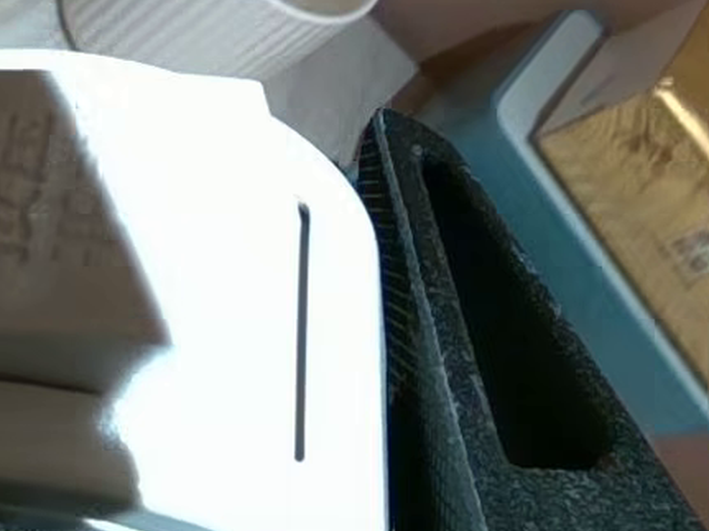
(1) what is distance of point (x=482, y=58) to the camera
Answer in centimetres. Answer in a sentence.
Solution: It's 55.2 centimeters away.
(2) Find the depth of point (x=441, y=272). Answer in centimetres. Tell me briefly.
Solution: Approximately 9.3 centimeters.
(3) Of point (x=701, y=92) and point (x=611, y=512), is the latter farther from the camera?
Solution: No
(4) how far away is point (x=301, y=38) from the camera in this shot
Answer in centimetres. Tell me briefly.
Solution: About 37.2 centimeters.
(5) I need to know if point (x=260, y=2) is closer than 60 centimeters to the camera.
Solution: Yes
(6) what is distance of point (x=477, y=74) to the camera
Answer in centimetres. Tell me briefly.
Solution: Estimated at 48.6 centimeters.
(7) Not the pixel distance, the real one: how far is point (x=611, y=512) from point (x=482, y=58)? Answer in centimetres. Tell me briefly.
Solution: Roughly 49.4 centimeters in a straight line.
